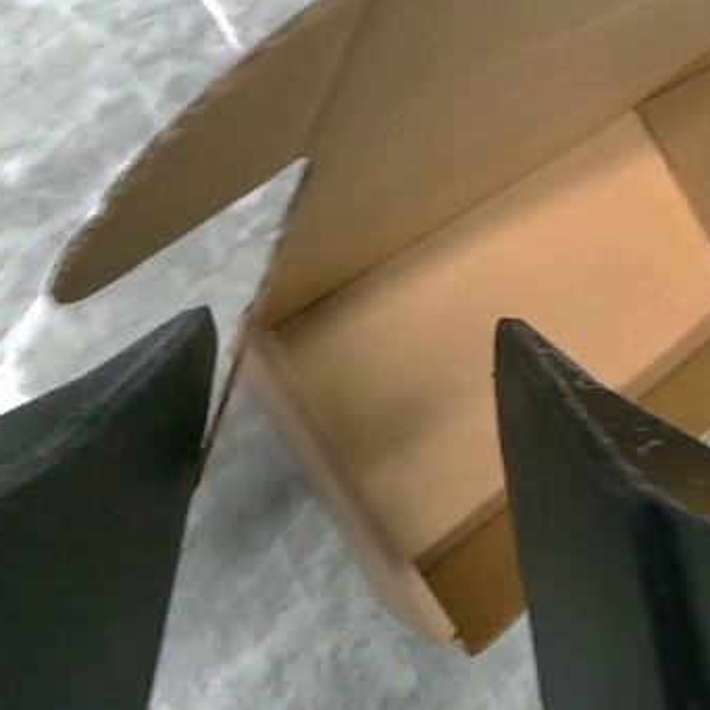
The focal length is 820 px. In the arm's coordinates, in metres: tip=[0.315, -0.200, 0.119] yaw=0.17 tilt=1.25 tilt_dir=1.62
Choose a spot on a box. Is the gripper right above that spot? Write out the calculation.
Box: pixel (681, 261)
Going straight down, the gripper lands at: (251, 404)
Offset right in the picture ≈ 0.161 m
Offset up in the picture ≈ 0.065 m
Picture right, in the arm's axes = (cos(yaw), sin(yaw)) = (cos(0.17), sin(0.17)) = (0.986, 0.169)
Picture up, in the arm's axes = (-sin(yaw), cos(yaw)) = (-0.169, 0.986)
Move = offset right * picture right + offset up * picture up = 0.161 * (0.986, 0.169) + 0.065 * (-0.169, 0.986) = (0.148, 0.091) m
New position = tip + move = (0.315, -0.200) + (0.148, 0.091) = (0.463, -0.109) m
Distance to move = sqrt(0.148^2 + 0.091^2) = 0.174 m
Lined up (within 0.02 m)? 0.174 >= 0.02, so no
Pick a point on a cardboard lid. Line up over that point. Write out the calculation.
Cardboard lid: pixel (504, 34)
Going straight down, the gripper lands at: (251, 404)
Offset right in the picture ≈ 0.007 m
Offset up in the picture ≈ 0.034 m
Picture right, in the arm's axes = (cos(yaw), sin(yaw)) = (cos(0.17), sin(0.17)) = (0.986, 0.169)
Picture up, in the arm's axes = (-sin(yaw), cos(yaw)) = (-0.169, 0.986)
Move = offset right * picture right + offset up * picture up = 0.007 * (0.986, 0.169) + 0.034 * (-0.169, 0.986) = (0.001, 0.035) m
New position = tip + move = (0.315, -0.200) + (0.001, 0.035) = (0.316, -0.165) m
Distance to move = sqrt(0.001^2 + 0.035^2) = 0.035 m
Lined up before moving (within 0.02 m)? 0.035 >= 0.02, so no
